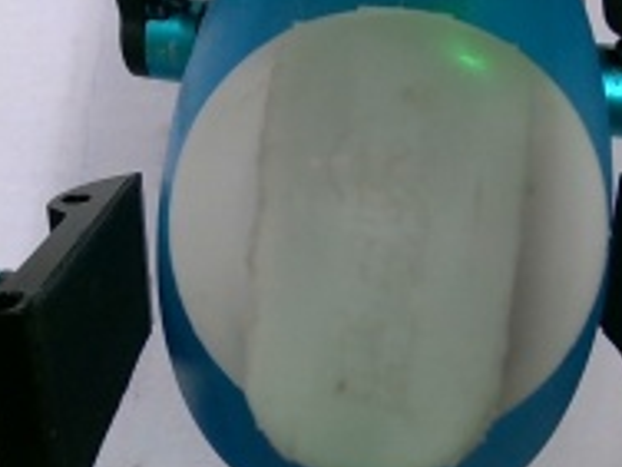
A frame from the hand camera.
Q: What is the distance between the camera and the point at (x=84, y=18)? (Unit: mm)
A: 323 mm
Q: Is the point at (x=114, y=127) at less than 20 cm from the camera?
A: No
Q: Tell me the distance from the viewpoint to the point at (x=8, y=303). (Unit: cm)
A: 8 cm
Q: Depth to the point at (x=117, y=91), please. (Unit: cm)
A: 32 cm
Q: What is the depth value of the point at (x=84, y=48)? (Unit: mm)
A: 323 mm
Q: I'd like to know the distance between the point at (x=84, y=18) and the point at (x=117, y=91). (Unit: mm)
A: 38 mm
